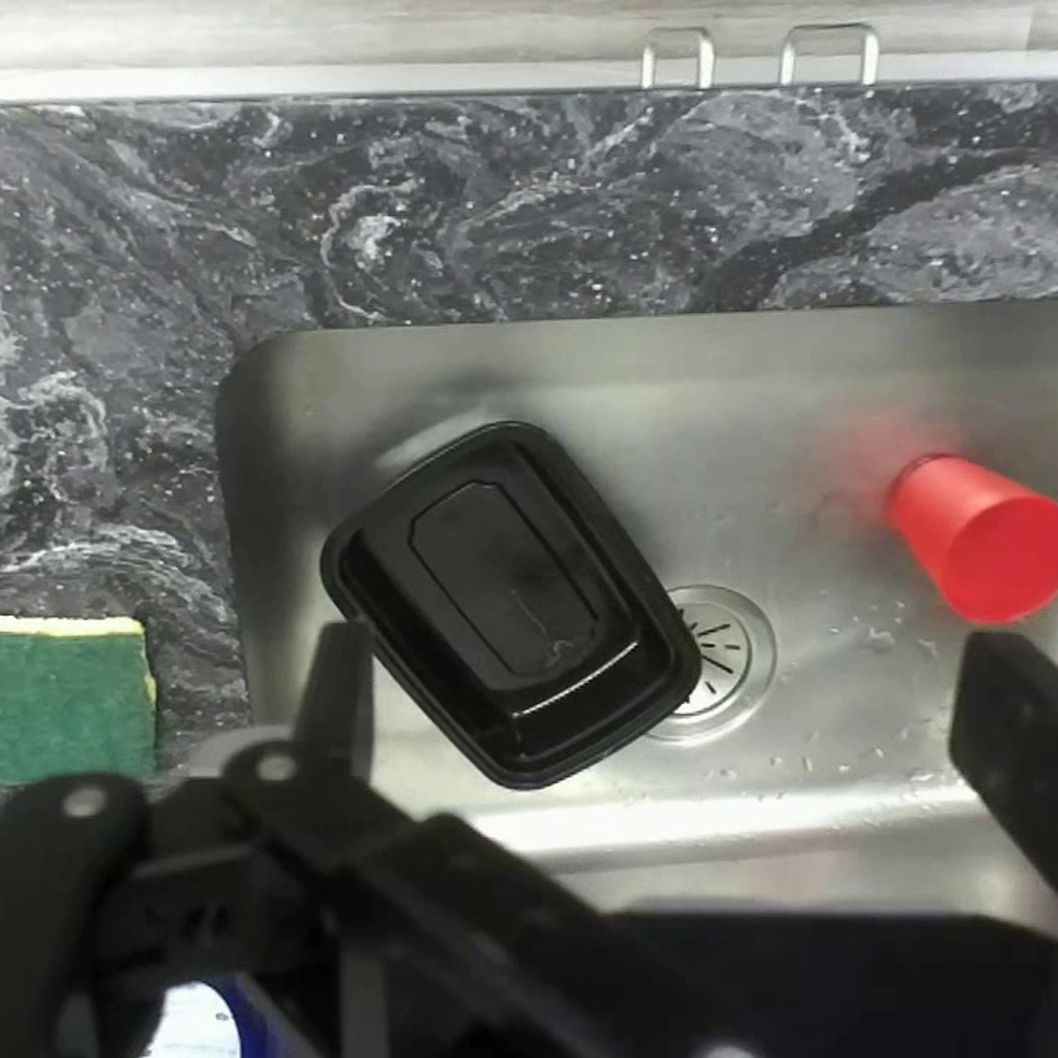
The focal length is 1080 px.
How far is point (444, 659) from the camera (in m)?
0.640
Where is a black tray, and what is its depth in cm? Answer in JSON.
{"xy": [510, 601], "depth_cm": 64.4}
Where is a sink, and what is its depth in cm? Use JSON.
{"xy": [823, 368], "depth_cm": 60.0}
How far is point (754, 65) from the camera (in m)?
0.408
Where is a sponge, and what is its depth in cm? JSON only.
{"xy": [62, 704], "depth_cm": 47.3}
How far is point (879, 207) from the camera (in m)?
0.425
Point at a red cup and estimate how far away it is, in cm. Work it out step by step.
Location: (988, 544)
Endpoints: (946, 604), (1007, 478)
Span in pixels = sqrt((1007 - 946)**2 + (604 - 478)**2) = 140 px
Real span ~ 7.4 cm
Distance = focal length * real span / span in pixels = 1080 * 7.4 / 140 = 57.1 cm
